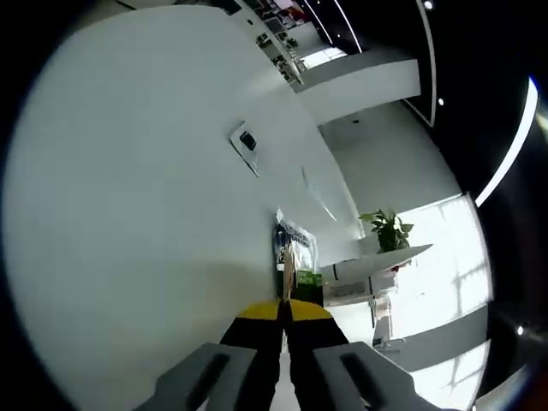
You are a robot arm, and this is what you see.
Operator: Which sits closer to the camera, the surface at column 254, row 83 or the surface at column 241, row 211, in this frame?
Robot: The surface at column 241, row 211
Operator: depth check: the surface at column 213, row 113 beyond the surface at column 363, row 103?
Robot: No
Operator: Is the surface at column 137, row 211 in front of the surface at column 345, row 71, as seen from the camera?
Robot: Yes
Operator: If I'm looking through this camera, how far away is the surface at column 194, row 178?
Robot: About 12.4 centimetres
